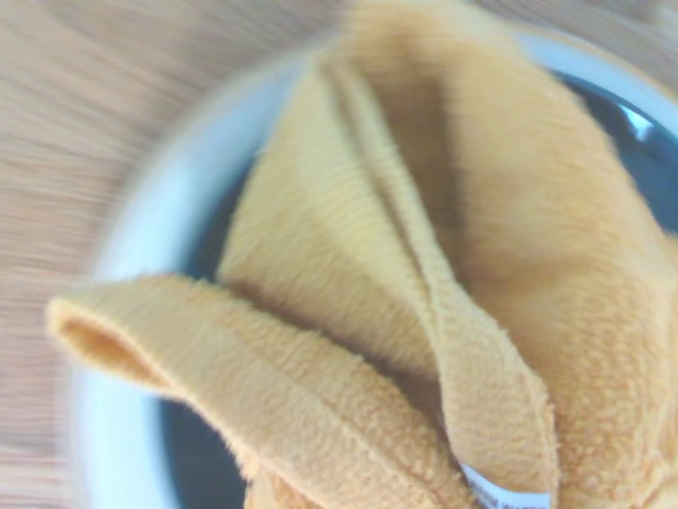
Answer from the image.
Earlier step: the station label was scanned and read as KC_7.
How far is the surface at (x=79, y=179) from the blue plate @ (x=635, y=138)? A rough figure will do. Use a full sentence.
Going straight from the surface at (x=79, y=179) to the blue plate @ (x=635, y=138) covers 189 millimetres.

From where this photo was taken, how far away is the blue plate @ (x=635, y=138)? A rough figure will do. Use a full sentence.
The camera is separated from the blue plate @ (x=635, y=138) by 223 millimetres.

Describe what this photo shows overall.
A fuzzy yellow-orange cloth lies folded and bunched up over a round dish with a dark inside and a pale rim. The dish sits on a surface with a wood grain. The picture is somewhat blurry, and a small white tag shows near the bottom edge.

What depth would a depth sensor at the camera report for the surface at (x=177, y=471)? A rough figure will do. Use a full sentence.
Looking through the camera, the surface at (x=177, y=471) is about 200 millimetres away.

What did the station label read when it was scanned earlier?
The station label read KC_7.

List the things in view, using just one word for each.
Cloth, dish, tabletop

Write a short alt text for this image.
A crumpled yellow towel rests on a round, dark dish with a light rim.

